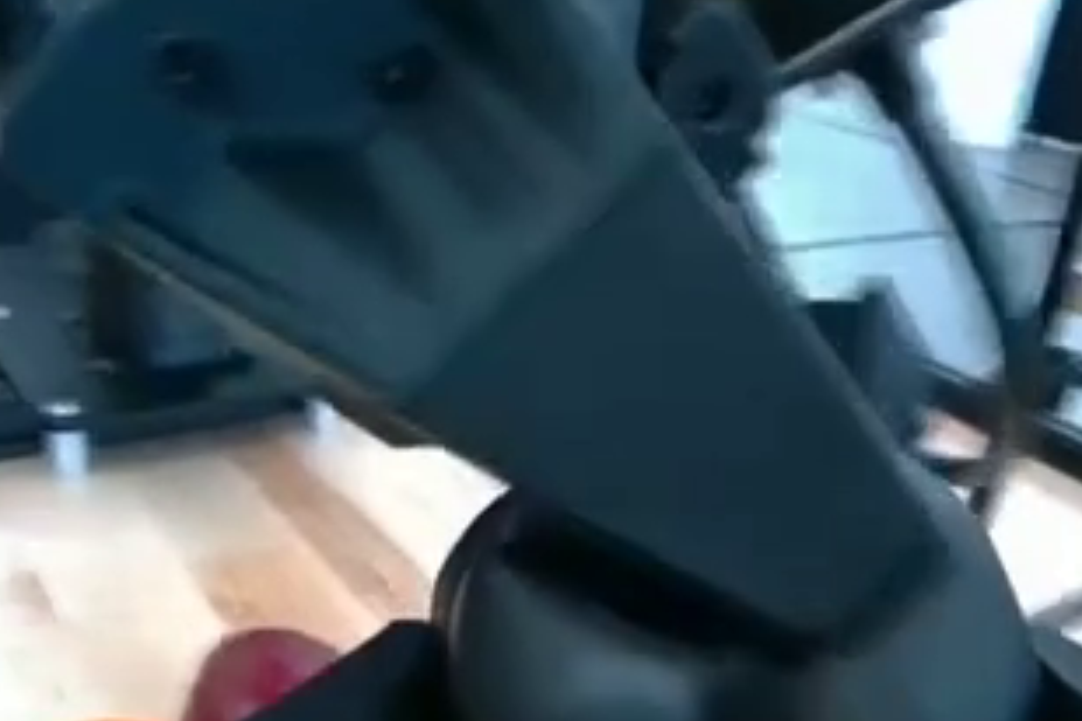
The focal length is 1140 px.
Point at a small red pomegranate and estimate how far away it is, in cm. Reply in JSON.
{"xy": [257, 666], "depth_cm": 28.2}
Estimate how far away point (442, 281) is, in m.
0.078
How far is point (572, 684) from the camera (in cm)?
8.4
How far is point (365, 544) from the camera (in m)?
0.418
